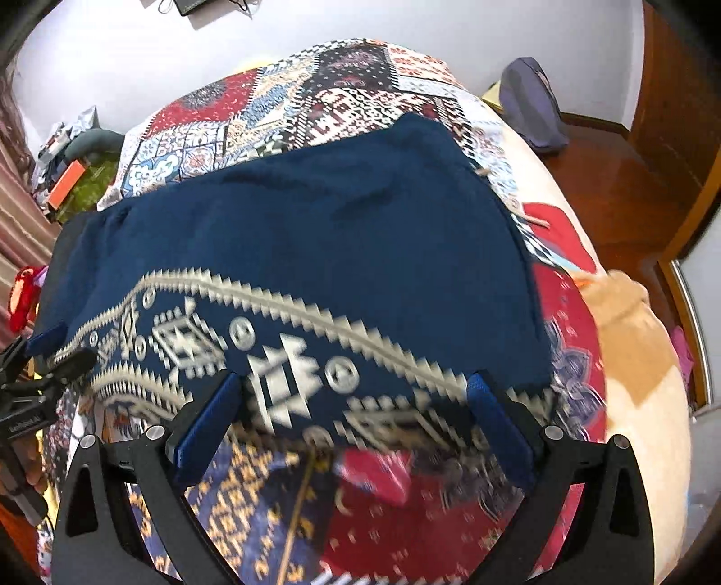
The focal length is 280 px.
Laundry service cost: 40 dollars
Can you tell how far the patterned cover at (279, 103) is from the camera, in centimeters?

approximately 34.6 centimetres

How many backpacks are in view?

Just one

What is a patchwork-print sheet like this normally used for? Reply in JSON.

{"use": "covering a bed"}

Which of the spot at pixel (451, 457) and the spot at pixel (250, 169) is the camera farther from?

the spot at pixel (250, 169)

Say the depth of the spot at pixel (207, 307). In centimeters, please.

approximately 12.0 centimetres

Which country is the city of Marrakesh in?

Marrakesh is in Morocco.

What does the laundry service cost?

40 dollars

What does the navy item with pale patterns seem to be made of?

It seems to be made of soft fabric.

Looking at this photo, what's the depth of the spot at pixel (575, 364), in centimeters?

approximately 12.5 centimetres

